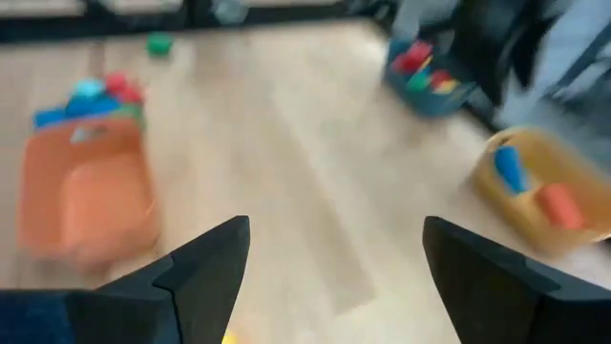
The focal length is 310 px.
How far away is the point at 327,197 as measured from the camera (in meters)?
0.377

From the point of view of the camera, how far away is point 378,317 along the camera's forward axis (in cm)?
29.2

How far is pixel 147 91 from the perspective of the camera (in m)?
0.467

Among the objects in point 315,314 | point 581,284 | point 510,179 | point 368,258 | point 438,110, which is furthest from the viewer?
point 438,110

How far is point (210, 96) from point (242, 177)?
16.7cm

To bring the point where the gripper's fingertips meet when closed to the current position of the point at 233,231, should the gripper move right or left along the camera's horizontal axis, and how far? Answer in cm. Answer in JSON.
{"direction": "left", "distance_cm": 3.2}

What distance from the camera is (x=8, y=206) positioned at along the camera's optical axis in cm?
32.0

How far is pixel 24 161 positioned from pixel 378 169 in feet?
1.252

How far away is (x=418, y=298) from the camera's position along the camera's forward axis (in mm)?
308

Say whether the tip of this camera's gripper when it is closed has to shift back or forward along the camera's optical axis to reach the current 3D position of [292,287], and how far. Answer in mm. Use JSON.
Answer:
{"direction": "forward", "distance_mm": 192}

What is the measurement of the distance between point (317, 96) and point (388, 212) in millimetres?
231

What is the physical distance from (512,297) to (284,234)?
0.284 meters

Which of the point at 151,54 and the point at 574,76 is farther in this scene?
the point at 574,76

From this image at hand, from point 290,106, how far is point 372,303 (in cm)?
30.6

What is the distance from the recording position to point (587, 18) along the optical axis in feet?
10.390

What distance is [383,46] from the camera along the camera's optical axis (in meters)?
0.645

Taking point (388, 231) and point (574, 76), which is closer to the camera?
point (388, 231)

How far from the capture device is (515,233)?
374 mm

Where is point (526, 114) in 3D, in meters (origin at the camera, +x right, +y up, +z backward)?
(1.412, 0.379, -1.997)

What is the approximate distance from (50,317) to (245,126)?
1.369 ft

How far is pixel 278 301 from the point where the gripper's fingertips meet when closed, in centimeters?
21.2

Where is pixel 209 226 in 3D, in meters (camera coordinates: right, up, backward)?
(-0.106, -0.058, -0.333)

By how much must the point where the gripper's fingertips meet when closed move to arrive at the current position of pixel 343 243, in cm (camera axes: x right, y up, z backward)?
(2.7, -5.8, -23.0)

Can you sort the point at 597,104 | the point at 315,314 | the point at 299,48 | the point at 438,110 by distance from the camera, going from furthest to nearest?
1. the point at 597,104
2. the point at 299,48
3. the point at 438,110
4. the point at 315,314

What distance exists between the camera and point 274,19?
63.8 cm

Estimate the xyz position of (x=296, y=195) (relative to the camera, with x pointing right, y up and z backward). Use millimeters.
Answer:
(-14, -27, -374)

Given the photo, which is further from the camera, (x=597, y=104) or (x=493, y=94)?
(x=597, y=104)
